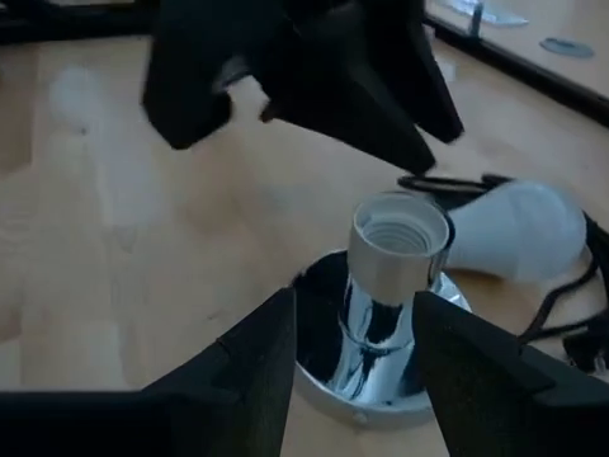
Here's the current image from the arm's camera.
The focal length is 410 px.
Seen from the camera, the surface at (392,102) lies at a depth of 17.3 centimetres.
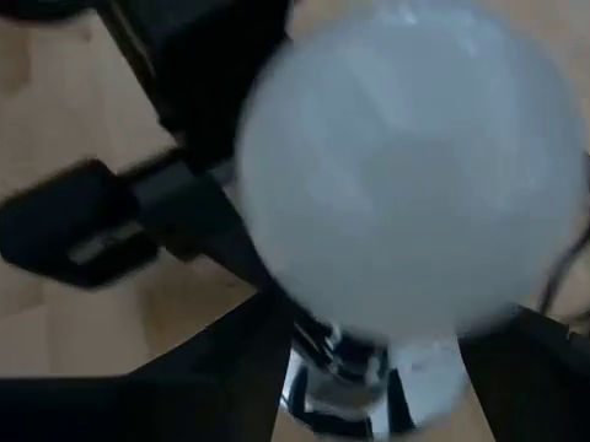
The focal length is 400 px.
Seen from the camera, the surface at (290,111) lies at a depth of 6.4 centimetres.
